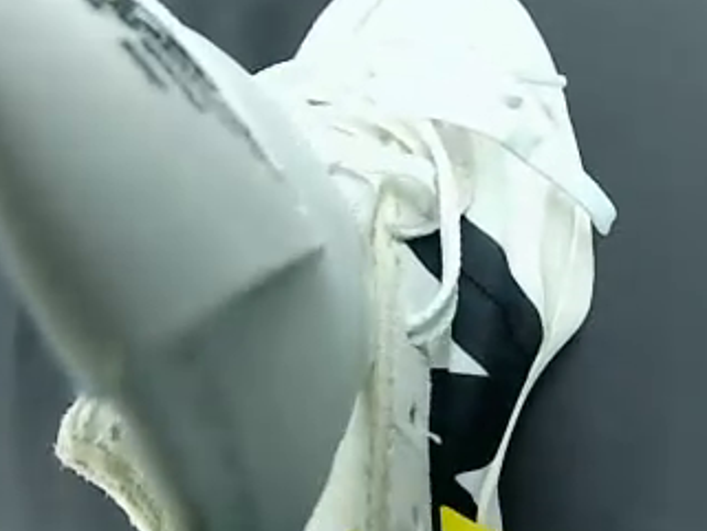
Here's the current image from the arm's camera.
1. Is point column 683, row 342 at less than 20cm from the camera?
Yes
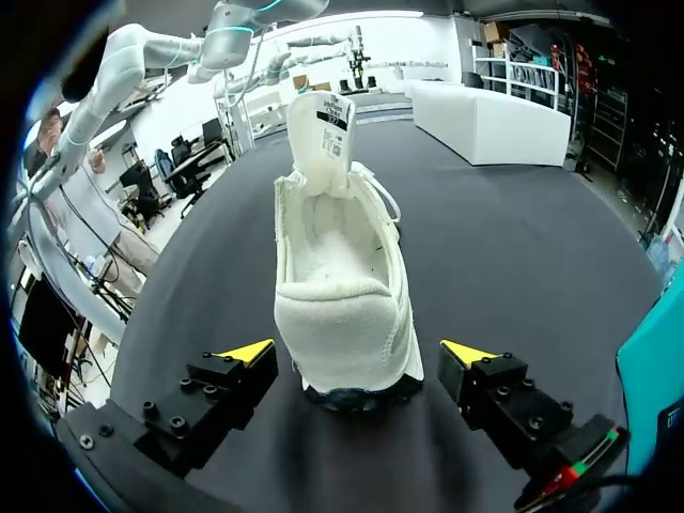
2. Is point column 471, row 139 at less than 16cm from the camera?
No
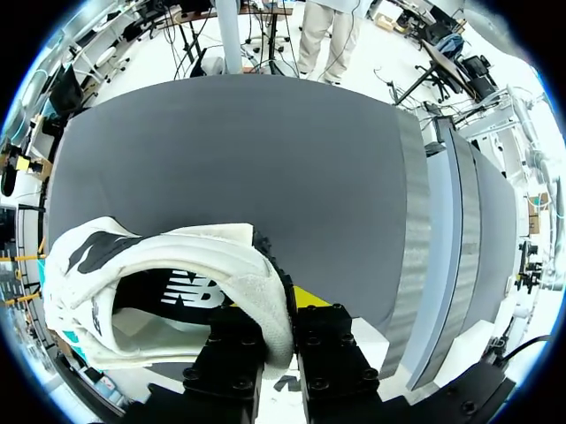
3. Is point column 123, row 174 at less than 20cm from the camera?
No
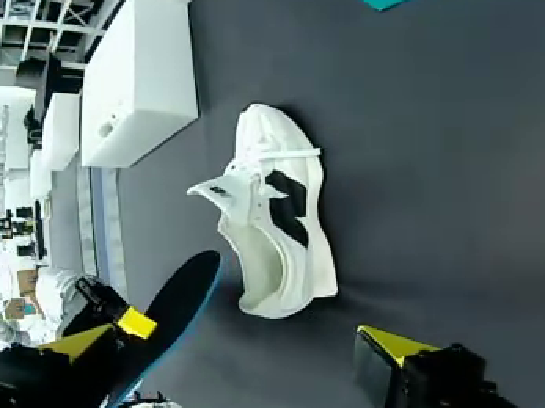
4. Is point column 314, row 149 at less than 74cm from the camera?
Yes
